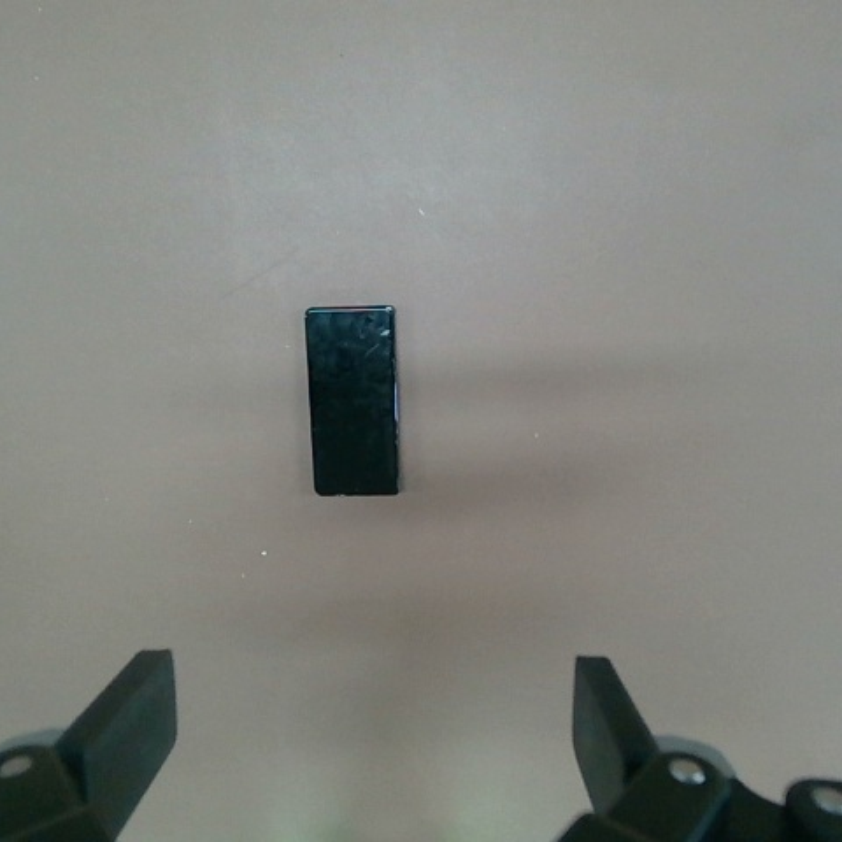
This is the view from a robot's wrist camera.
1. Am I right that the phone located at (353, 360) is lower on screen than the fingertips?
no
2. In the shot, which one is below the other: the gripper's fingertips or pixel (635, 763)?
pixel (635, 763)
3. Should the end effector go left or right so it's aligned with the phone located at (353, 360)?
left
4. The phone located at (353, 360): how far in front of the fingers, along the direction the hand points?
15.5 inches
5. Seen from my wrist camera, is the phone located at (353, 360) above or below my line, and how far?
2.6 inches up
